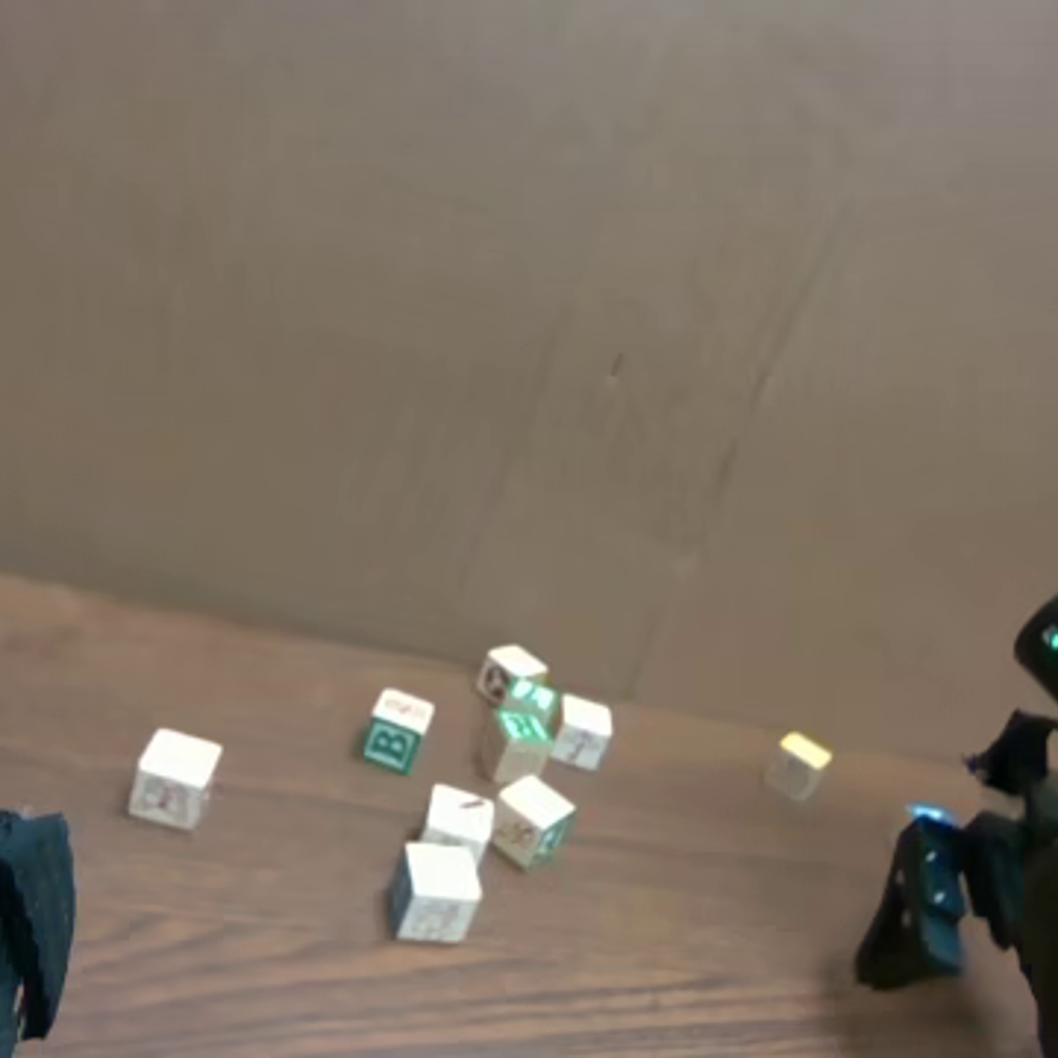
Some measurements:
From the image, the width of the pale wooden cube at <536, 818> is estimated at 3.9 centimeters.
